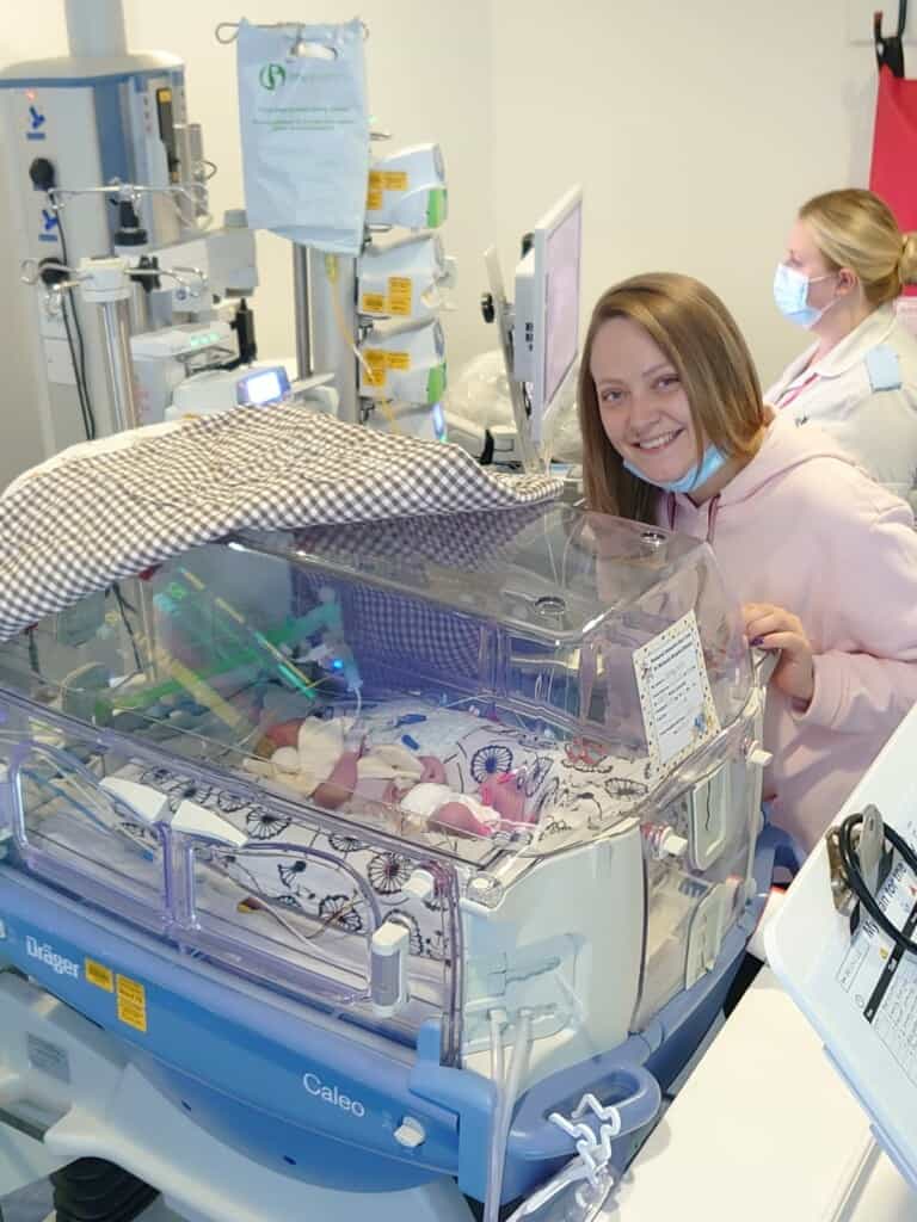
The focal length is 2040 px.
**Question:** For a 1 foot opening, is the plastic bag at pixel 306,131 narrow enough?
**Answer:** yes

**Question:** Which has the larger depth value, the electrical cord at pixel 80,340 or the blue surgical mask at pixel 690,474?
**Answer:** electrical cord

